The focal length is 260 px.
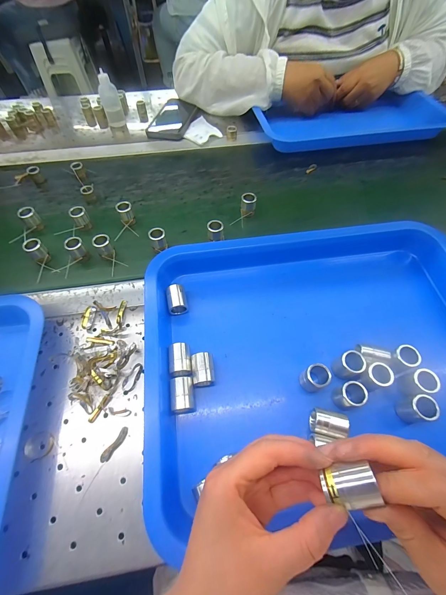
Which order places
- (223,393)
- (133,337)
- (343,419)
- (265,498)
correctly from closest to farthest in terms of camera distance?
(265,498), (343,419), (223,393), (133,337)

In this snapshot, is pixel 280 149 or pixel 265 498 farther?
pixel 280 149

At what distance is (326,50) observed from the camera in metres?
0.608

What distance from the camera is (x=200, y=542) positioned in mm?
154

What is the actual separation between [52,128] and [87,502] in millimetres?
728

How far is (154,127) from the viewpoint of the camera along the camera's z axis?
61.3 cm

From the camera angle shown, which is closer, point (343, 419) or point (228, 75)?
point (343, 419)

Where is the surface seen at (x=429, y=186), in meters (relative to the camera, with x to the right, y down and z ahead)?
(0.385, -0.207, 0.489)

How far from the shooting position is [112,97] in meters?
0.557

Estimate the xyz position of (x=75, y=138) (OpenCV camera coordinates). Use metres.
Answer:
(-0.314, -0.338, 0.558)

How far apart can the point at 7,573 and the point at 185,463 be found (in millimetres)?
162

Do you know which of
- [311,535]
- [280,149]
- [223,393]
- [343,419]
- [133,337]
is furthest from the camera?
[280,149]

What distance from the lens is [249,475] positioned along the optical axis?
6.50 inches

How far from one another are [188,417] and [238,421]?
51 millimetres

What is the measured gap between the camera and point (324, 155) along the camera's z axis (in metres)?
0.524

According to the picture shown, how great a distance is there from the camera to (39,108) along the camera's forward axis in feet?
2.013

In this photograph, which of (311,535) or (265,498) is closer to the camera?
(311,535)

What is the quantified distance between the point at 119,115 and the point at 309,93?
41.3 centimetres

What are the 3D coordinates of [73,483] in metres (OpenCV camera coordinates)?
(-0.141, 0.175, 0.246)

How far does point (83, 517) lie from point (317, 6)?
92.8 cm

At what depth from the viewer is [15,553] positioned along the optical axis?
223 millimetres

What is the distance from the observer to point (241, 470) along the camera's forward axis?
6.51 inches

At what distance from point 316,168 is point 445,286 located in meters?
0.308
